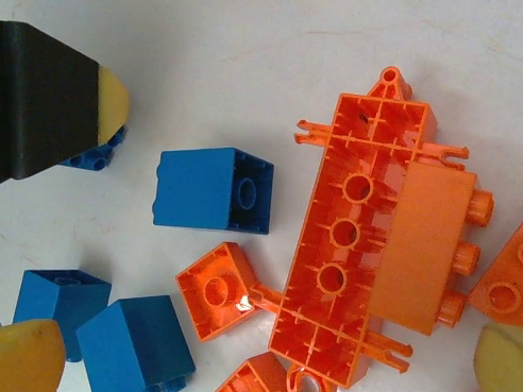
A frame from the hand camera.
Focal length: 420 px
Question: Quick question, how long is the orange brick at column 425, row 246?
Answer: about 47 millimetres

Question: What's the minimum gripper opening that fits around the orange brick at column 425, row 246?
Answer: about 25 millimetres

Question: Which of the orange brick at column 425, row 246 or the small orange square at column 218, row 289 is the shorter distance from the camera?
Answer: the orange brick

Question: What is the Euclidean distance between the small orange square at column 218, row 289 and the orange brick at column 425, row 246?
Answer: about 94 millimetres

